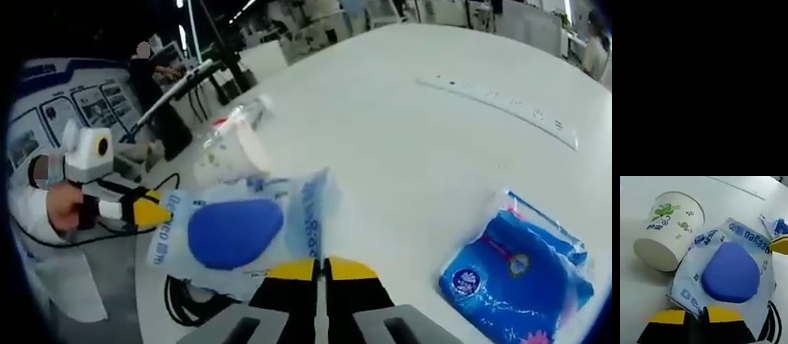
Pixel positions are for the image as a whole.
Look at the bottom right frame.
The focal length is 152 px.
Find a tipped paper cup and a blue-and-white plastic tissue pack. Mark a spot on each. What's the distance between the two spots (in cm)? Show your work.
Tipped paper cup: at (667, 231), depth ≈ 14.7 cm
Blue-and-white plastic tissue pack: at (690, 277), depth ≈ 14.6 cm
Gap in the image plane ≈ 5.0 cm
Depth gap = 14.7 − 14.6 = 0.1 cm
Total distance = √(gap in the image plane² + depth gap²) = √(5.0² + 0.1²) = 5.0 cm
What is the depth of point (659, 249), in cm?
14.3
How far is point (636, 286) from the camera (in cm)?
15.0
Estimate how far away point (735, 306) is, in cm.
14.7
